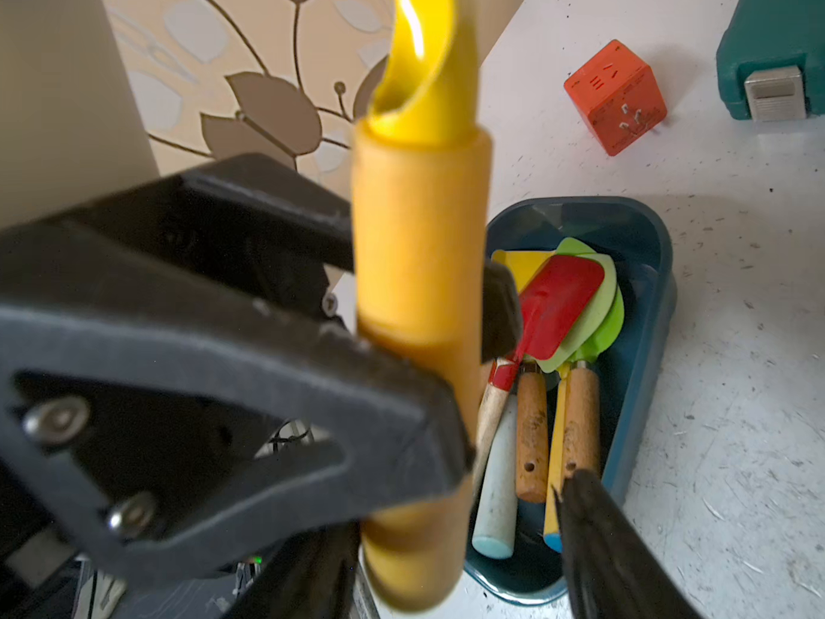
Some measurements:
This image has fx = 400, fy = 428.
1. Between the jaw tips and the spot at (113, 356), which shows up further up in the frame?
The spot at (113, 356).
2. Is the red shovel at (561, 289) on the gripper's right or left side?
right
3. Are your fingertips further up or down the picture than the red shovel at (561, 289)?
Down.
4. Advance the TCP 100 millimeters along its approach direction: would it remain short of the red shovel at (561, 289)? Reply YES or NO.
YES.
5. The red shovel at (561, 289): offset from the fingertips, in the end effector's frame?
Right by 80 millimeters, down by 60 millimeters, forward by 205 millimeters.
